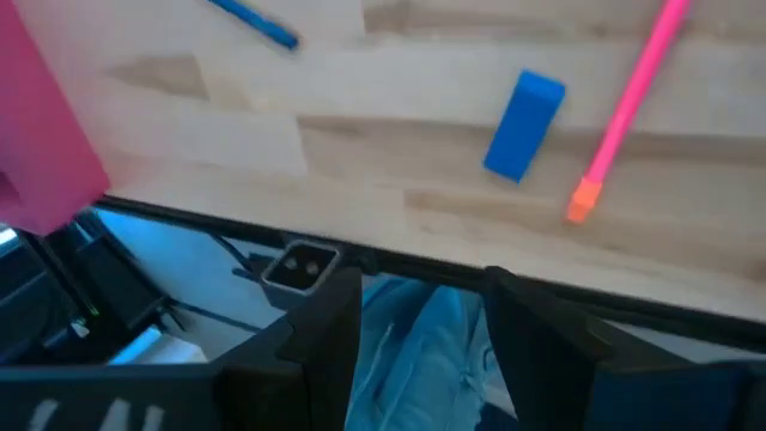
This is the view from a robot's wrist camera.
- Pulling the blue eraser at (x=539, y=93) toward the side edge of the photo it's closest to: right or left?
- right
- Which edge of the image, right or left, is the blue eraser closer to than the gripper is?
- right
